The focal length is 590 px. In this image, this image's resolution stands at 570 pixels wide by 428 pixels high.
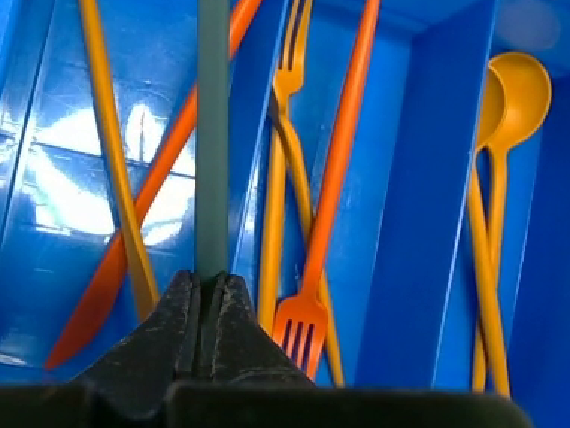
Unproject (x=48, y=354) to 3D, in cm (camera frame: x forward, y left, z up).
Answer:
(22.4, 9.4, -5.6)

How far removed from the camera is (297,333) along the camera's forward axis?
0.832ft

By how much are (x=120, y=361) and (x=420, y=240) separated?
18.3cm

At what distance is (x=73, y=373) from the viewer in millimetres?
225

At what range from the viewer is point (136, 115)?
23.9 cm

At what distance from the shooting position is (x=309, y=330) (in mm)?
255

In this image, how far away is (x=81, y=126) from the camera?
23.1 centimetres

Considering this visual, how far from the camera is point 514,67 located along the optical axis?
283mm

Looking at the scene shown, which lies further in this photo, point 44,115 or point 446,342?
point 446,342

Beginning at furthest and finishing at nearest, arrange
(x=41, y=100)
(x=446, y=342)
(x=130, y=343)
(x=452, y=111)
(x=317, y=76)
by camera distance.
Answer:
1. (x=446, y=342)
2. (x=317, y=76)
3. (x=452, y=111)
4. (x=41, y=100)
5. (x=130, y=343)

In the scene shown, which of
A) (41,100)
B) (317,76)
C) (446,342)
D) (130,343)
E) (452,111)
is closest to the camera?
(130,343)

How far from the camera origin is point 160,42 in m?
0.244

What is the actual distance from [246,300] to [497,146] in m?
0.207

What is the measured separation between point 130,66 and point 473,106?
138 mm

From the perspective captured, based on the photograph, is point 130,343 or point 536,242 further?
point 536,242

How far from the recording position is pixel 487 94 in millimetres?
276

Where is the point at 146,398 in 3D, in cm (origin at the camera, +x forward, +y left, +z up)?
(7.1, 1.7, -2.3)

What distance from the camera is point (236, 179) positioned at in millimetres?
210

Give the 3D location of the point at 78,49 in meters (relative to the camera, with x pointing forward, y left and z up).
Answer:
(0.232, 0.084, 0.067)

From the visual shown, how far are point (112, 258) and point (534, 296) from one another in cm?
20.1

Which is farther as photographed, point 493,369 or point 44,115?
point 493,369

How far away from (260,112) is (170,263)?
79 millimetres

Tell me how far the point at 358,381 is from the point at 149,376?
20.1 centimetres
